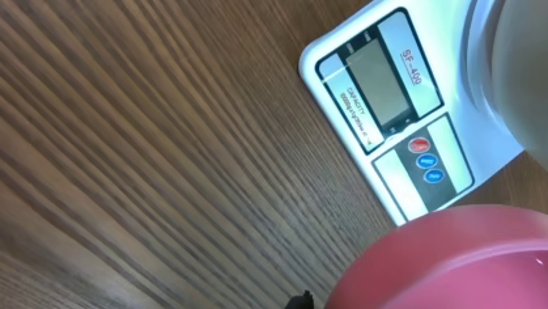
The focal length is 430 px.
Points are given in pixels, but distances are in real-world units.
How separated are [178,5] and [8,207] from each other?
129 millimetres

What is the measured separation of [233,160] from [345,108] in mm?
70

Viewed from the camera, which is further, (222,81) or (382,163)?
(382,163)

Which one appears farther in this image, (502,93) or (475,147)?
(475,147)

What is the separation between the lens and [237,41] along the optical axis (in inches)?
8.63

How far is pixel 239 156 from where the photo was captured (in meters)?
0.246

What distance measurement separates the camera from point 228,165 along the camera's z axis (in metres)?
0.247

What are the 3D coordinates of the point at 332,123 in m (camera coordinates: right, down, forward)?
(0.034, -0.017, 0.238)

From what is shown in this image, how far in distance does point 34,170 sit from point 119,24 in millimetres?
83

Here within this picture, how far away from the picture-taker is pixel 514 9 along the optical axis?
184mm

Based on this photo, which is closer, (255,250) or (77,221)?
(77,221)

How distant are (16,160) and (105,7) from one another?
8.4 cm

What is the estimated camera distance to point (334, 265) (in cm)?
30.4

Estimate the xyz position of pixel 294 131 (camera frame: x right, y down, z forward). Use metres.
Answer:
(0.013, -0.013, 0.250)

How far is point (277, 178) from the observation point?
10.24 inches

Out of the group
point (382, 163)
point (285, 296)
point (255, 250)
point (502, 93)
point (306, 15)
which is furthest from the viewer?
point (285, 296)

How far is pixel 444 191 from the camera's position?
0.913 feet

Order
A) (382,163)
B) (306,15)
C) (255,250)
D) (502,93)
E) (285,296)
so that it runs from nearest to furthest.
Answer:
1. (502,93)
2. (306,15)
3. (382,163)
4. (255,250)
5. (285,296)

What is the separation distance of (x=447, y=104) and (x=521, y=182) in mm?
144

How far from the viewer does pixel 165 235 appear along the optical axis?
255mm

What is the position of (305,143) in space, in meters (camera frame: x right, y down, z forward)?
(0.019, -0.007, 0.255)

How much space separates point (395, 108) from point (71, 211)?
0.183 meters

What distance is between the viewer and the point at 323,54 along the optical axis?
21.6cm
